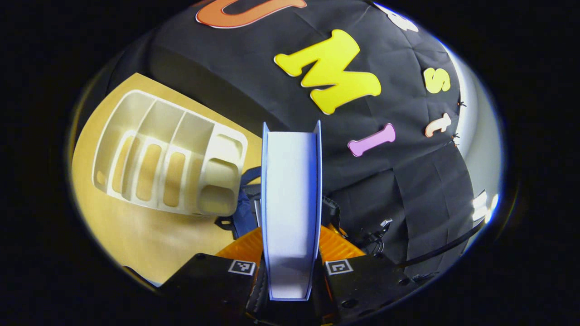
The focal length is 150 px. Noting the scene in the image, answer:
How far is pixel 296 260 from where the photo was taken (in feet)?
0.32

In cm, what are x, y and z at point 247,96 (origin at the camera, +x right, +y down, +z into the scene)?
(-14.5, -26.9, 43.1)

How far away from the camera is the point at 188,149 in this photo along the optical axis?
34.1cm

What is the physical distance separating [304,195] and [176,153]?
1.354 feet

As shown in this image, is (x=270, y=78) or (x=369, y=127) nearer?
(x=270, y=78)

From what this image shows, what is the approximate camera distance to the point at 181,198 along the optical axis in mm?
305

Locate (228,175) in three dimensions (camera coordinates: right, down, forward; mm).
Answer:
(-138, 26, 302)

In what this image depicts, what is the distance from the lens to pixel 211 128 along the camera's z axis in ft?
0.93

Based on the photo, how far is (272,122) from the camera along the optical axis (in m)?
0.57

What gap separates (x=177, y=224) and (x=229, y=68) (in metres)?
0.53

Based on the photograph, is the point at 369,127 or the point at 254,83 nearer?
the point at 254,83

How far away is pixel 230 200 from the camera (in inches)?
11.60

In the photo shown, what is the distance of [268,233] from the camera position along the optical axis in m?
0.10

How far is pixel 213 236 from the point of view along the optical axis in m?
0.33

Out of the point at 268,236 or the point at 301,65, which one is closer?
the point at 268,236

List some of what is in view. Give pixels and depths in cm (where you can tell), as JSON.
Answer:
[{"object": "table", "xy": [135, 235]}, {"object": "book", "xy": [291, 203], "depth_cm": 10.6}, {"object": "bookshelf", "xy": [167, 154], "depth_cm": 30.4}]

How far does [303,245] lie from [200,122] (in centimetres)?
31.9

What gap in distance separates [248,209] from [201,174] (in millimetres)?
246
